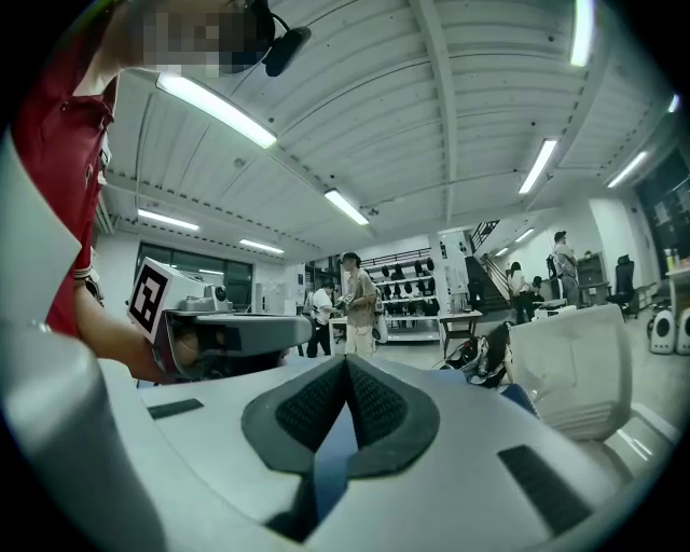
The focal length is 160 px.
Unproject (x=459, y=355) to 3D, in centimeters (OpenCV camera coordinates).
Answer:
(112.1, 81.0, 133.8)

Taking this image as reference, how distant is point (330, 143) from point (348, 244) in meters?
3.299

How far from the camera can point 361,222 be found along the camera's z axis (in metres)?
3.062

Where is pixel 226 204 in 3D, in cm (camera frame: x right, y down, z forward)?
(-233.4, -135.7, 258.4)

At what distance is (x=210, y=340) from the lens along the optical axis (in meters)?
0.099

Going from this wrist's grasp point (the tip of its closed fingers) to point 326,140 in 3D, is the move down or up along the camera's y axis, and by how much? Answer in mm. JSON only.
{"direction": "up", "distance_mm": 1716}

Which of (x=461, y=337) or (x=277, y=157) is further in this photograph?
(x=461, y=337)

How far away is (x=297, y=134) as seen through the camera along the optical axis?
1.535 m

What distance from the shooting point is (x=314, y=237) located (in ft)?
14.580

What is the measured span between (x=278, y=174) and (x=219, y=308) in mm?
2675

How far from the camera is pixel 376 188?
2.651 metres

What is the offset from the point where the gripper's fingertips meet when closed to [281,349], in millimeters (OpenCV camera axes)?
(-43, 5, 7)

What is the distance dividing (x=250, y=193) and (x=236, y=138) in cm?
113.2

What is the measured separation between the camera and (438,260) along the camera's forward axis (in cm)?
330.3

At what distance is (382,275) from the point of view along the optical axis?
3749 millimetres

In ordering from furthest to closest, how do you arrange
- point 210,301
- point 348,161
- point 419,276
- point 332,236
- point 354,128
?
1. point 332,236
2. point 419,276
3. point 348,161
4. point 354,128
5. point 210,301

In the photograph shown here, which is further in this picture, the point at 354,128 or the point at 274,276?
the point at 274,276

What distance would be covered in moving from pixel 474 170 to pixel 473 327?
2557 millimetres

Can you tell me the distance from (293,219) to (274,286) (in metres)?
2.718

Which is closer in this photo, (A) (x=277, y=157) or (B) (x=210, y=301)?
(B) (x=210, y=301)

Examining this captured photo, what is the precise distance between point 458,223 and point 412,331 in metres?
2.859

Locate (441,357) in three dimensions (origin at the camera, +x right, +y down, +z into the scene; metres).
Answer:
(1.523, 1.349, 2.258)

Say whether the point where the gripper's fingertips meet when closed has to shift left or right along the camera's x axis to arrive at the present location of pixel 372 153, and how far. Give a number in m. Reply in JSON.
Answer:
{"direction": "right", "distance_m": 0.349}

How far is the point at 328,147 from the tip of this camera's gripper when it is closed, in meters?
2.400

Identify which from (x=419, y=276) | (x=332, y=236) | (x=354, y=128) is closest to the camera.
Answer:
(x=354, y=128)

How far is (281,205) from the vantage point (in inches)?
114.69

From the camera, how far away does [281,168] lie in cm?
204.2
